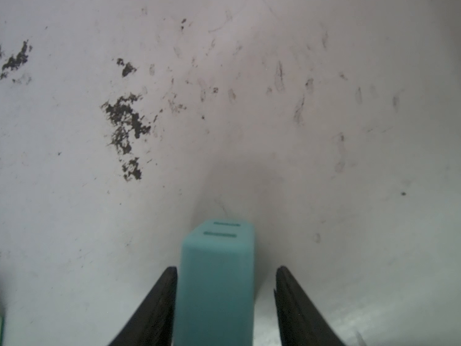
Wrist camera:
(1) Estimate the straight-line distance from the gripper tips to the teal plug at x=226, y=325. Report lengths in inches.
Solution: 1.2
